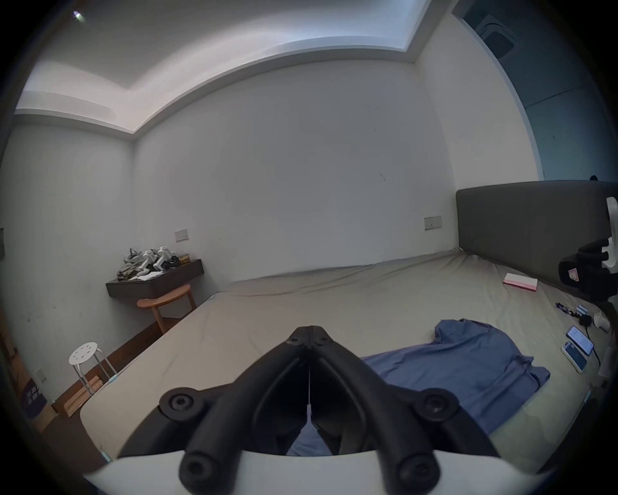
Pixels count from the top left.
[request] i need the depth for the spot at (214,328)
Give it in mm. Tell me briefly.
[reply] Looks like 752 mm.
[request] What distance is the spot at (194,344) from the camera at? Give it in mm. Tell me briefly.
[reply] About 625 mm from the camera.
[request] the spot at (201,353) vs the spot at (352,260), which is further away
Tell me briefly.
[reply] The spot at (352,260), by depth.
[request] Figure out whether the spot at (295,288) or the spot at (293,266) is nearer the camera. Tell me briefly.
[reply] The spot at (295,288) is closer to the camera.
